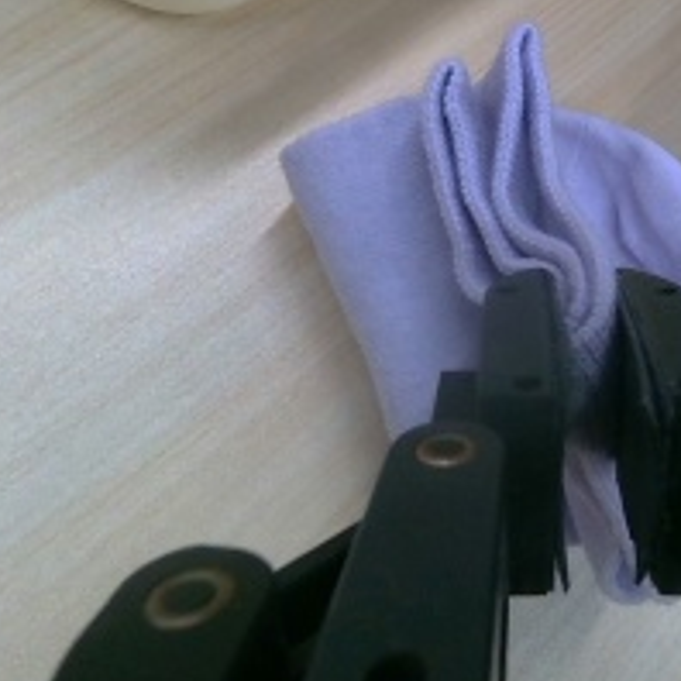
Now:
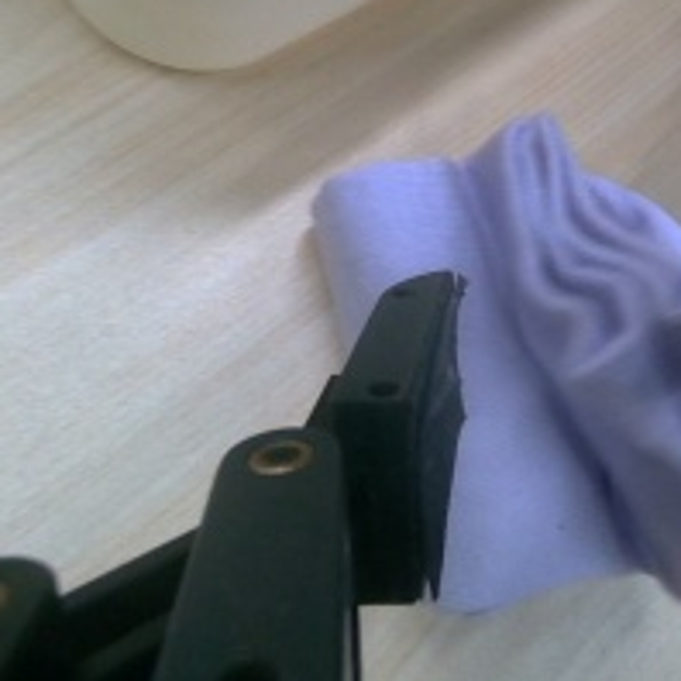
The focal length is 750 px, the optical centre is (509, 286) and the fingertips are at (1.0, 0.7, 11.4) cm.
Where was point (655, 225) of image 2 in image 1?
[651, 161]
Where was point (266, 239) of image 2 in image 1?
[255, 184]
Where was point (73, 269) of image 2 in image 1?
[62, 214]
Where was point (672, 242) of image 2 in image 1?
[668, 177]
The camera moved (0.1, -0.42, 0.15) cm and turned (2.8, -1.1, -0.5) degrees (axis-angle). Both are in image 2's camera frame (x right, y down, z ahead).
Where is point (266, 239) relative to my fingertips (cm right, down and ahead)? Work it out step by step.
Match in image 1: (255, 184)
Lens distortion: small
Corrected for the turn = (255, 184) rotated by (-2.8, 1.1, 0.5) degrees = (273, 220)
Disparity in y = 220 - 239 = -19 px
Pixels from centre = 220 - 286 = -66 px
Depth = (focal length · move down - pixels from centre · move ahead) / disparity = (750 · (-0.42) - (-66) · 0.15) / (-19) = (-315 - (-9.9)) / (-19) = -305.1 / (-19) = 16.1 cm
Right of the camera = (x - centre x) · depth / focal length = (266 - 509) · 16.1 / 750 = -5.2 cm
Down from the camera = (y - centre y) · depth / focal length = (239 - 286) · 16.1 / 750 = -1.0 cm
From the fingertips = (right, down, depth) - fingertips = (-5.2, -1.0, 16.1) - (1.0, 0.7, 11.4) = (-6.2, -1.7, 4.7) cm
Between the fingers? no
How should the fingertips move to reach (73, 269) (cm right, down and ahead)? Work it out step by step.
Match in image 1: (62, 214)
Lens distortion: small
Corrected for the turn = (62, 214) rotated by (-2.8, 1.1, 0.5) degrees = (83, 248)
Disparity in y = 248 - 269 = -21 px
Pixels from centre = 248 - 286 = -38 px
Depth = (focal length · move down - pixels from centre · move ahead) / disparity = (750 · (-0.42) - (-38) · 0.15) / (-21) = (-315 - (-5.7)) / (-21) = -309.3 / (-21) = 14.7 cm
Right of the camera = (x - centre x) · depth / focal length = (73 - 509) · 14.7 / 750 = -8.5 cm
Down from the camera = (y - centre y) · depth / focal length = (269 - 286) · 14.7 / 750 = -0.3 cm
From the fingertips = (right, down, depth) - fingertips = (-8.5, -0.3, 14.7) - (1.0, 0.7, 11.4) = (-9.5, -1.0, 3.3) cm
Between the fingers? no
